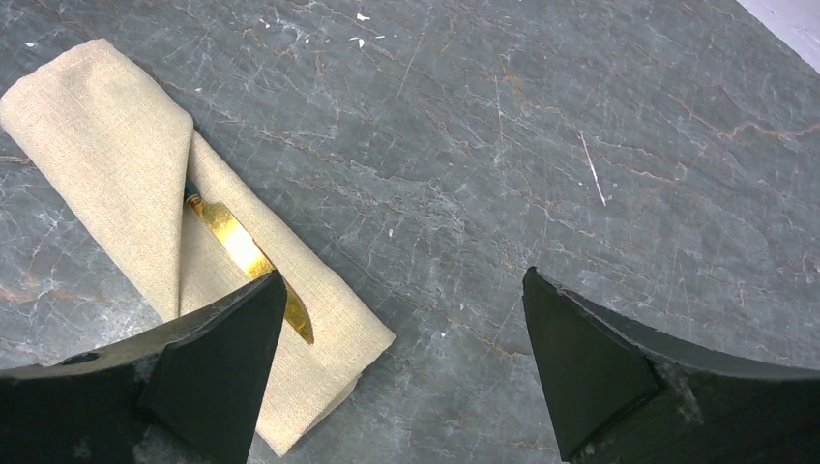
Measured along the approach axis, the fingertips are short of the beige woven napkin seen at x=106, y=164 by 10.3 centimeters.
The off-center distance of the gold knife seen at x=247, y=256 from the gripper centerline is 9.7 centimeters left.
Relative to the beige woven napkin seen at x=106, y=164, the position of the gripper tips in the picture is lower.
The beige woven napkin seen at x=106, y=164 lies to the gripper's left.
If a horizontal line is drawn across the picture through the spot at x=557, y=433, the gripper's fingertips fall above it.
